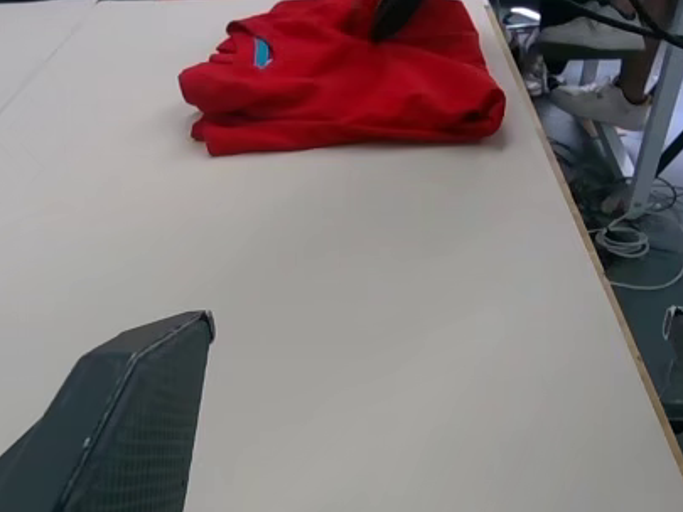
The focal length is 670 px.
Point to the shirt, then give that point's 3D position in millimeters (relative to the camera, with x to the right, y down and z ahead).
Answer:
(333, 68), at (-6, -129, 460)

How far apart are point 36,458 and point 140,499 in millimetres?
14

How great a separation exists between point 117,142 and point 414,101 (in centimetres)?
19.6

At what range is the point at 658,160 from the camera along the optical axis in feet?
4.10

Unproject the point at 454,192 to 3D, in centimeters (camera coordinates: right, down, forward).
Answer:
(6.5, -3.6, 37.9)

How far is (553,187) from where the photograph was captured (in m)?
0.38

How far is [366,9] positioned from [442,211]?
0.613ft

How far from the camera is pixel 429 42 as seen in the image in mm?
478

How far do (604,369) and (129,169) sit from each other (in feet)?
0.97

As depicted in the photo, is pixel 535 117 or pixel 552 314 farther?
pixel 535 117

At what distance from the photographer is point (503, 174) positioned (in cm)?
39.2

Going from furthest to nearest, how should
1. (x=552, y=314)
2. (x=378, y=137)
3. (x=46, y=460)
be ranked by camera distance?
(x=378, y=137) → (x=552, y=314) → (x=46, y=460)

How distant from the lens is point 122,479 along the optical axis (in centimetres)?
6.7

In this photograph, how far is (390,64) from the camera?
0.46 metres

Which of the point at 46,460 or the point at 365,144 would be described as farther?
the point at 365,144

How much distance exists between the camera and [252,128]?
1.418ft

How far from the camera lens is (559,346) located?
0.28 m

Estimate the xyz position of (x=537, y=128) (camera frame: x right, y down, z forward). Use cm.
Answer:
(12.9, -8.4, 43.5)
